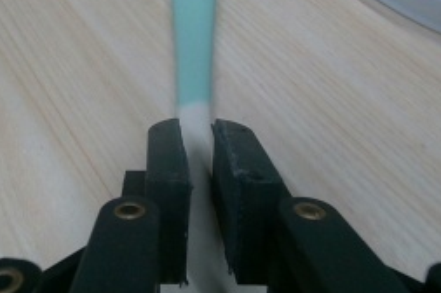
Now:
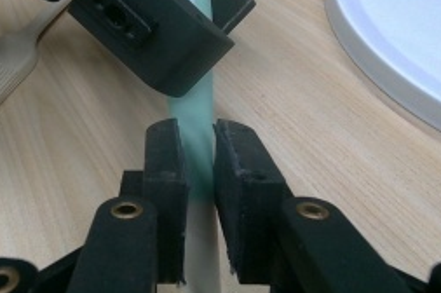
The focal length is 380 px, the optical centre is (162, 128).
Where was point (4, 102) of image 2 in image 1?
out of view
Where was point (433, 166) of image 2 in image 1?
[394, 57]
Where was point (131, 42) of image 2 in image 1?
moved
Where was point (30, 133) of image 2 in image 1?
out of view
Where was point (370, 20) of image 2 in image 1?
out of view
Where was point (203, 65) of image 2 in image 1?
moved
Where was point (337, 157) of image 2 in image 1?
[289, 54]
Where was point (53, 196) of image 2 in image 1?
out of view
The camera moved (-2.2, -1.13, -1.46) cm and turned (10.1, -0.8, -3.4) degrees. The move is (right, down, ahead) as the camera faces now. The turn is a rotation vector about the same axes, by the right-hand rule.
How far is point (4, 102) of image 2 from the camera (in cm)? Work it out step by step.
Match in image 1: out of view, so can't triangulate
Depth ≈ 18.1 cm
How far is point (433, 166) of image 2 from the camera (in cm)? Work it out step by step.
Match in image 1: (394, 57)
Lens distortion: small
Without the rotation = (394, 57) rotated by (-10.1, 0.8, 3.4) degrees = (400, 138)
Shift in x = 400 − 433 = -33 px
Pixels from centre = 400 − 162 = 238 px
Depth = (focal length × move right − pixels from centre × move ahead) ÷ shift = (380 × (-2.2) − 238 × (-1.46)) ÷ (-33) = (-836 − (-347.48)) ÷ (-33) = -488.52 ÷ (-33) = 14.8 cm
